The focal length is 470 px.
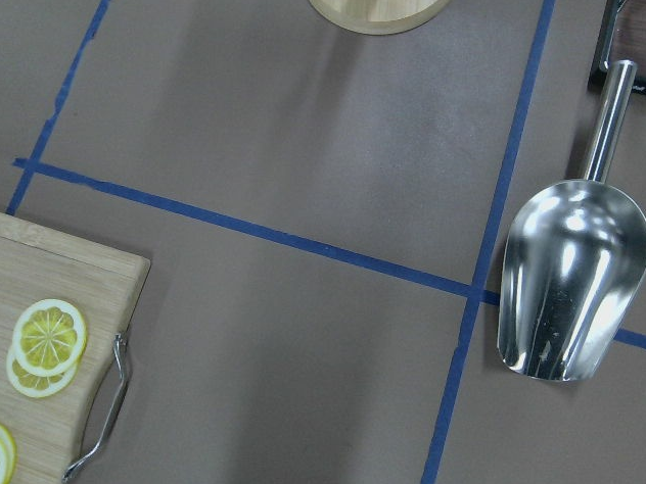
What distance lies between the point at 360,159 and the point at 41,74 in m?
0.311

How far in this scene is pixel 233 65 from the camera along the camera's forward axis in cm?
42.8

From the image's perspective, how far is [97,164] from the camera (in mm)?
419

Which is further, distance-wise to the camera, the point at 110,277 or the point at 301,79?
the point at 301,79

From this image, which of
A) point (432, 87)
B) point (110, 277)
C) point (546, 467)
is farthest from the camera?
point (432, 87)

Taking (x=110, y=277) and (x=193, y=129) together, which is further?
(x=193, y=129)

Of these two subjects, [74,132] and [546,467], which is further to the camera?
[74,132]

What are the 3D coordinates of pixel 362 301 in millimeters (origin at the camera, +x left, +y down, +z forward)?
(-31, 48, 378)

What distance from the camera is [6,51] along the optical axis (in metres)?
0.449

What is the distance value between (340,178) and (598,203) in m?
0.193

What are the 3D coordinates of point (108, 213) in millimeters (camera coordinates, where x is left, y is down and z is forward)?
(185, -24, 409)

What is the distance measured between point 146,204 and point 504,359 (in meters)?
0.316

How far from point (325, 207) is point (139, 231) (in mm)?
160

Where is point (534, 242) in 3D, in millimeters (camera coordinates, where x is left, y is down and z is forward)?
(-155, 0, 346)

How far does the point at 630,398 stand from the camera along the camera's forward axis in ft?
1.150

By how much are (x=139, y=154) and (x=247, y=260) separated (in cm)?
13.9

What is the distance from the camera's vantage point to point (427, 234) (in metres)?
0.385

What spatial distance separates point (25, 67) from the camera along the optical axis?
44.4 cm

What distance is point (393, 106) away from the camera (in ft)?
1.341

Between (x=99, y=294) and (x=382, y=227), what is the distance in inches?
9.21

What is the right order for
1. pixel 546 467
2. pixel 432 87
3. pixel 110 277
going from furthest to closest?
pixel 432 87 → pixel 110 277 → pixel 546 467

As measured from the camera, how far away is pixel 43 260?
0.387 meters

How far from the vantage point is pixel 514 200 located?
0.385 metres
